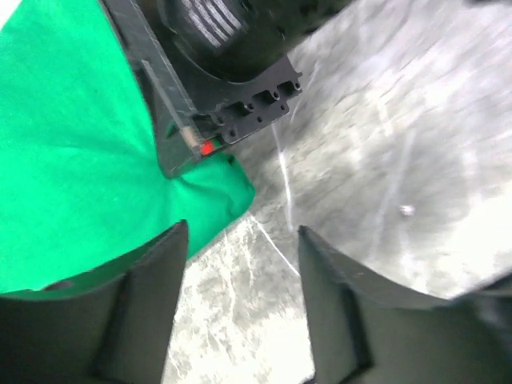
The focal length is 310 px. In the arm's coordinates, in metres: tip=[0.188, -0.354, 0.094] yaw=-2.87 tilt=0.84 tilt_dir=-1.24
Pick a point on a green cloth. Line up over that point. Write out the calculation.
Green cloth: pixel (86, 194)
Where the gripper would land: (254, 213)
Offset right in the image ~ -0.124 m
Offset up in the image ~ 0.013 m
Image right, in the arm's axes = (cos(yaw), sin(yaw)) = (cos(-2.87), sin(-2.87)) = (-0.963, -0.268)
Image up, in the arm's axes = (-sin(yaw), cos(yaw)) = (0.268, -0.963)
Move = offset right * image right + offset up * image up = -0.124 * (-0.963, -0.268) + 0.013 * (0.268, -0.963) = (0.123, 0.021) m
Target = tip + move = (0.188, -0.354) + (0.123, 0.021) = (0.311, -0.333) m
Length of the move = sqrt(0.123**2 + 0.021**2) = 0.125 m
Lined up before moving (within 0.02 m)? 0.125 >= 0.02, so no
